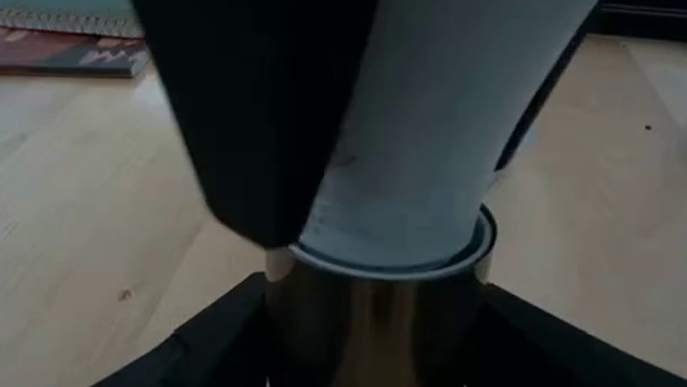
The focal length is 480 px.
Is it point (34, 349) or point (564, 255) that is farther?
point (564, 255)

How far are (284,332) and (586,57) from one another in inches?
15.85

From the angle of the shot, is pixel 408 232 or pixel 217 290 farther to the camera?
pixel 217 290

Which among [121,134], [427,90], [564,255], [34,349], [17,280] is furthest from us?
[121,134]

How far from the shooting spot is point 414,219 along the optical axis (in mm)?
66

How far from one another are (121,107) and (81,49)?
8.9cm

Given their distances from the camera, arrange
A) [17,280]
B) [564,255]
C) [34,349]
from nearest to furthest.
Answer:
[34,349], [17,280], [564,255]

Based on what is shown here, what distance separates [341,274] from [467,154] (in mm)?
24

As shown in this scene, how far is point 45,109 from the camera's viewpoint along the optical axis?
0.296 metres

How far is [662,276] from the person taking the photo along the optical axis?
215 millimetres

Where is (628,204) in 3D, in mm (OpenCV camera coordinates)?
(146, 6, 254)

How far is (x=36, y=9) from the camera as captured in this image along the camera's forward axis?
38.2 cm

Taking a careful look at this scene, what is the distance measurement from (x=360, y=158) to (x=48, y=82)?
1.120 ft

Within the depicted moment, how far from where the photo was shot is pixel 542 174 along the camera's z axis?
270mm

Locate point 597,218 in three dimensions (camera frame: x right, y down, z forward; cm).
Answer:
(12.5, 1.2, 24.4)

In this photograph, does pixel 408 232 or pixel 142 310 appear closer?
pixel 408 232

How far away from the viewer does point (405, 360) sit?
75mm

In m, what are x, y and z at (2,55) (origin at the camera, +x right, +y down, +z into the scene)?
(-0.249, -0.100, 0.338)

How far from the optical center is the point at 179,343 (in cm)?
6.9

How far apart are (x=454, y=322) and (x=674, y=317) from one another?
0.171 metres

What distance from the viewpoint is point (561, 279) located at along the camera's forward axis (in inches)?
8.30

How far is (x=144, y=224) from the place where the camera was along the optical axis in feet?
0.724

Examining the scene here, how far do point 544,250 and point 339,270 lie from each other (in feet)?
0.593
